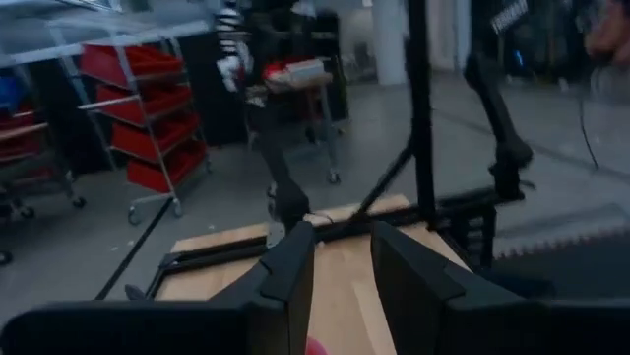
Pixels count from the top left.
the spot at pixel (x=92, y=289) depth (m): 2.1
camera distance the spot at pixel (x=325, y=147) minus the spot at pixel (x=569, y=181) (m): 1.3
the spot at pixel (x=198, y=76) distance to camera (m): 3.7
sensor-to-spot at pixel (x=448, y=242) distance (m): 0.8
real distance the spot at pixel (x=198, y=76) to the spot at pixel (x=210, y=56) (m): 0.3
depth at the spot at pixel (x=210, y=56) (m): 3.7
